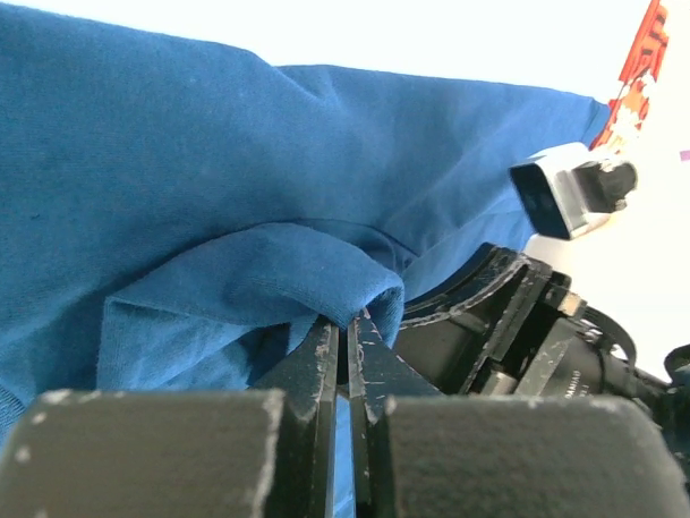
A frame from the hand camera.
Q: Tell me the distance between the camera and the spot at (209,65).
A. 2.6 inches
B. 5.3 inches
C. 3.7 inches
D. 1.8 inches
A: B. 5.3 inches
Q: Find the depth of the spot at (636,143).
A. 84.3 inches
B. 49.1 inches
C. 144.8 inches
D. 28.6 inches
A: D. 28.6 inches
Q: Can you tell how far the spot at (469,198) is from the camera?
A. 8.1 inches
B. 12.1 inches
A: B. 12.1 inches
